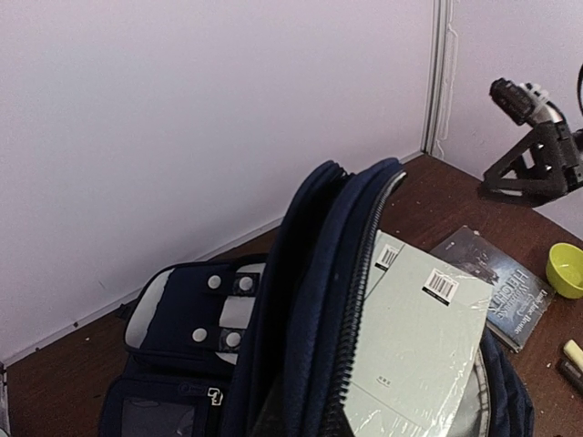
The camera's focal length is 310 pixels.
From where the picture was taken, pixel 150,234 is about 18 inches away.
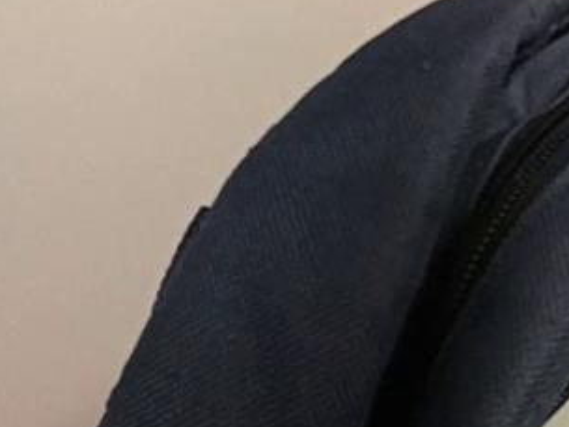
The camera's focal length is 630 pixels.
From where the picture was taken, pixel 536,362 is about 3 inches away.
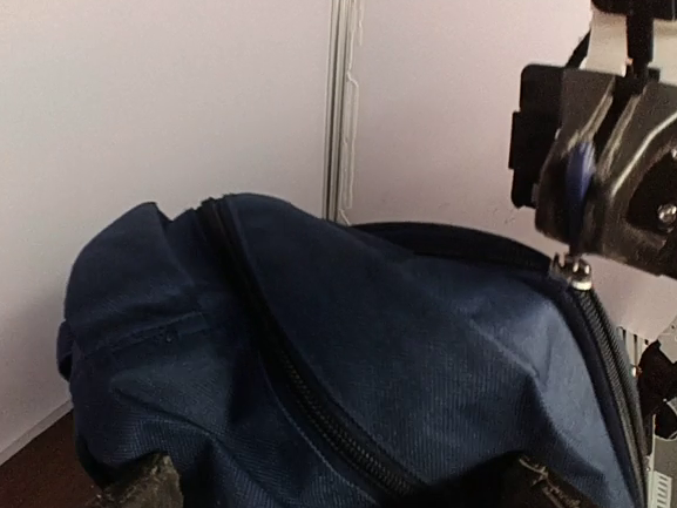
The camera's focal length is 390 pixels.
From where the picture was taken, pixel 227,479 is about 3 inches away.
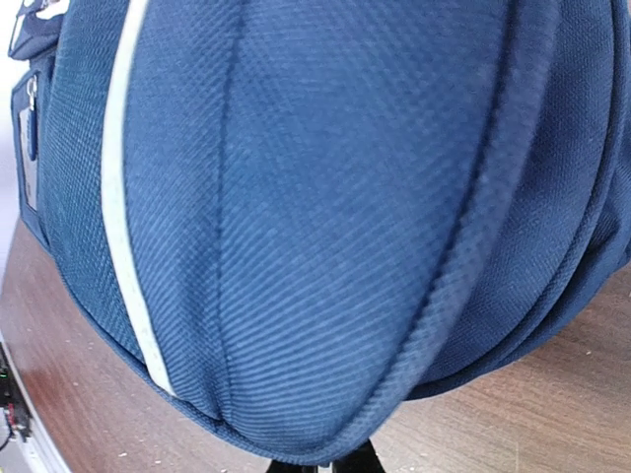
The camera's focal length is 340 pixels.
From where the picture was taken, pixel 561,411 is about 5 inches away.
